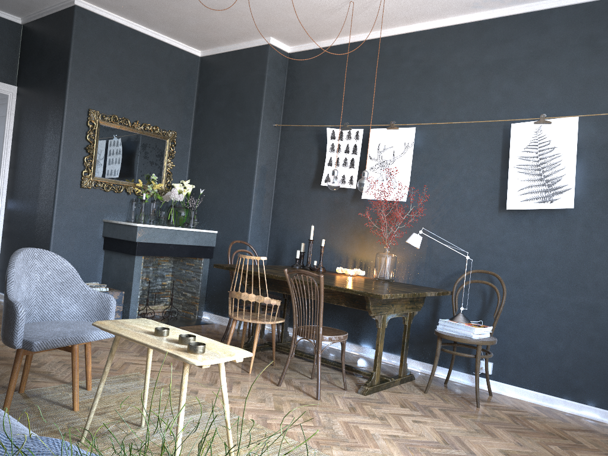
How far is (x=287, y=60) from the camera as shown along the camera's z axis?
18.5ft

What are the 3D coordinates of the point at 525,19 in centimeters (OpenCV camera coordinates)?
(173, -169, 410)

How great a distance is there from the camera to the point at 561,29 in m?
3.93

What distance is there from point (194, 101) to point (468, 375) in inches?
164

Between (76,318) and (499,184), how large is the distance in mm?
3184

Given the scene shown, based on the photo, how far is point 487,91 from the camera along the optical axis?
425cm

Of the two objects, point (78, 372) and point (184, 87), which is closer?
point (78, 372)

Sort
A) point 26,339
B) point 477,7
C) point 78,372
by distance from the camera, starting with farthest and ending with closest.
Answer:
1. point 477,7
2. point 78,372
3. point 26,339

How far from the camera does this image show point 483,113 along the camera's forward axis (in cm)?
426

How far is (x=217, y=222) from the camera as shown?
5736mm

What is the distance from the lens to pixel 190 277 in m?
5.78

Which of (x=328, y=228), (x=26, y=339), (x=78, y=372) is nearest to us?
(x=26, y=339)

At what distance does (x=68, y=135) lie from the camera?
16.4ft

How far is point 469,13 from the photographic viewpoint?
434cm

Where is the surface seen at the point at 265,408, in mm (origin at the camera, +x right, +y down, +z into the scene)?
(-231, 1018, 3121)

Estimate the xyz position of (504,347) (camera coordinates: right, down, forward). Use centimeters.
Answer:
(154, 85, 404)

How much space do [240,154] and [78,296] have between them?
286 cm

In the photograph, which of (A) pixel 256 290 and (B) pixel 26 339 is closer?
(B) pixel 26 339

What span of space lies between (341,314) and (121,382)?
228cm

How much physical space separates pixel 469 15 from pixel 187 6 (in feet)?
8.15

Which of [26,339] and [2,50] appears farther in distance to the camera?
[2,50]

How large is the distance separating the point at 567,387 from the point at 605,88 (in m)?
2.13

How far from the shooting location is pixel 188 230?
543 cm
